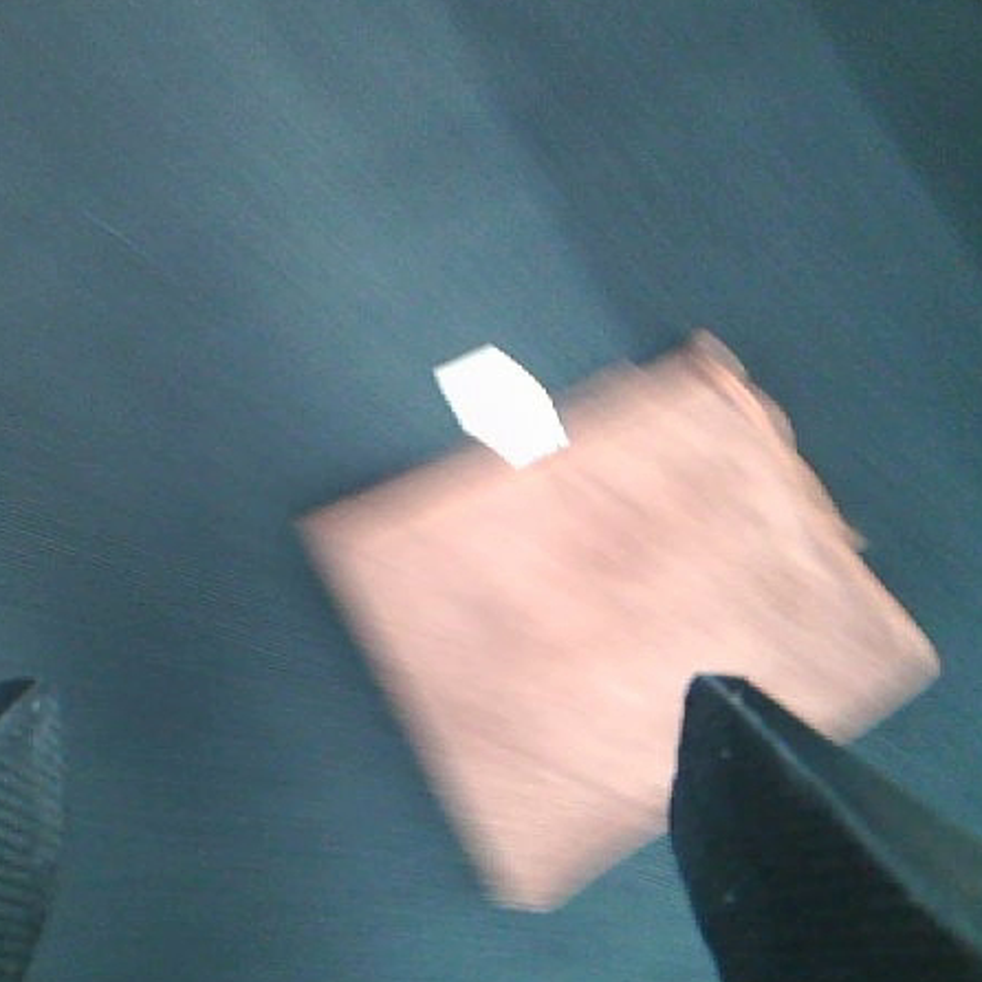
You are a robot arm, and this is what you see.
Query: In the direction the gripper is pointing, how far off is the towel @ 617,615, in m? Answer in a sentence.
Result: For the fingertips to be even with the towel @ 617,615, the arm must advance 0.277 m.
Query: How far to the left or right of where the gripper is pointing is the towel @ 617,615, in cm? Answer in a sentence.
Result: The lateral move that lines the hand up with the towel @ 617,615 is 10.1 cm right.
